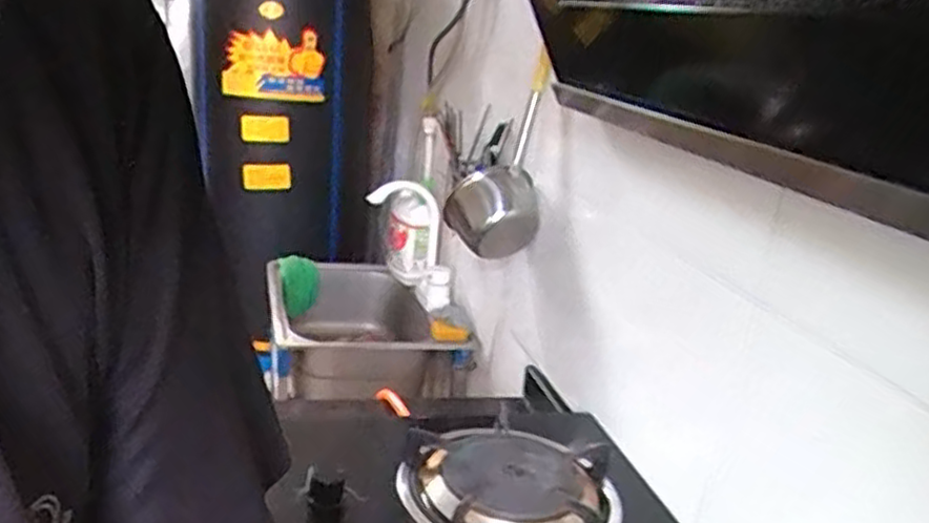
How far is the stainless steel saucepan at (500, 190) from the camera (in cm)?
118.1
